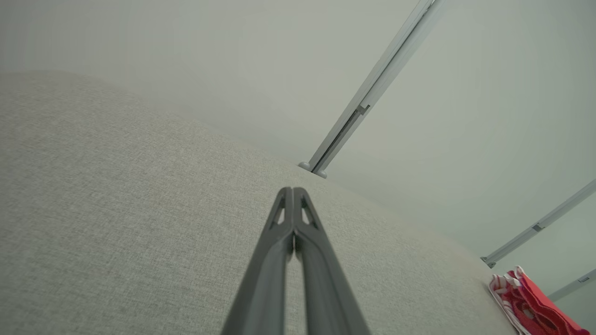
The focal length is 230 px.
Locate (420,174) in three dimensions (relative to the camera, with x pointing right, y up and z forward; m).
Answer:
(0.452, 0.011, 0.840)

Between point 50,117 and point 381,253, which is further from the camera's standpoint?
point 381,253

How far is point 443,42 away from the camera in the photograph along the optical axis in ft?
1.987

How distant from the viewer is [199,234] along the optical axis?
210 millimetres

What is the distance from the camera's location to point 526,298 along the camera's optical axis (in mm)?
381

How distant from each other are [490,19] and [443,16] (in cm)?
13.1

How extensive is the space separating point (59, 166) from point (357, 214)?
386mm

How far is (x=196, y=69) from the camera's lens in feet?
2.063

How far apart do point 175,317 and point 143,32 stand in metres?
0.704

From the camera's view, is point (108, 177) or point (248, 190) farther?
point (248, 190)

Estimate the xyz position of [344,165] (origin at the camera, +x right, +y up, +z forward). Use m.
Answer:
(0.167, 0.044, 0.817)

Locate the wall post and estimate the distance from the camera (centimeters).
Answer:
(372, 88), 67.8 centimeters

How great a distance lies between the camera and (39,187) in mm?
171

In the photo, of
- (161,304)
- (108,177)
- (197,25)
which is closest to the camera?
(161,304)

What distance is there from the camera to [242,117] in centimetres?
71.1

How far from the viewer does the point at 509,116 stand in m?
0.720

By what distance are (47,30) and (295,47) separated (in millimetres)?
652

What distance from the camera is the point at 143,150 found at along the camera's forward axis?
0.850 feet
